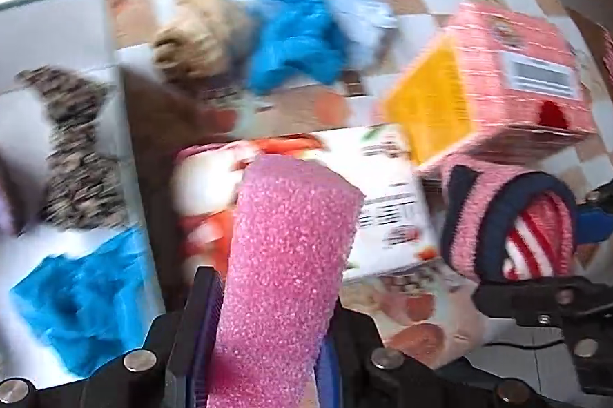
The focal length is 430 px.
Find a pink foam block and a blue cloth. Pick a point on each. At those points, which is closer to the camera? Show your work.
Pink foam block: pixel (296, 214), depth ≈ 8.1 cm
Blue cloth: pixel (299, 37), depth ≈ 27.9 cm
Depths: 8.1 < 27.9
Answer: pink foam block
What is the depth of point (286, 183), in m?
0.080
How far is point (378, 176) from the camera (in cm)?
24.6
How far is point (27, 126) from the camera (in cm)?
28.3
